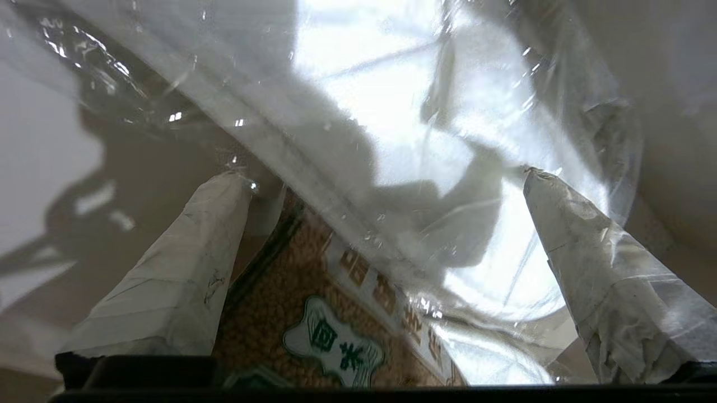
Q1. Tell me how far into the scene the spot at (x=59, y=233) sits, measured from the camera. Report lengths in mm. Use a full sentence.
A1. The spot at (x=59, y=233) sits 147 millimetres from the camera.

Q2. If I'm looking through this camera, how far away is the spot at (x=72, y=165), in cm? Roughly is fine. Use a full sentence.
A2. The distance between the lens and the spot at (x=72, y=165) is 14 centimetres.

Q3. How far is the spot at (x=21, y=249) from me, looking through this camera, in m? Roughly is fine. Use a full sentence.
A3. From the viewpoint of this photo, the spot at (x=21, y=249) is 0.15 metres away.

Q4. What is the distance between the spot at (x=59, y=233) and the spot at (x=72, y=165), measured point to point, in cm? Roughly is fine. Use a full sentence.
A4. The segment joining the spot at (x=59, y=233) and the spot at (x=72, y=165) has a length of 3 centimetres.

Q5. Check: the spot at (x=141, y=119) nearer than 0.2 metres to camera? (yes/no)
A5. Yes

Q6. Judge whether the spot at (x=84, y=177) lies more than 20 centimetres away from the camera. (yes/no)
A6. No

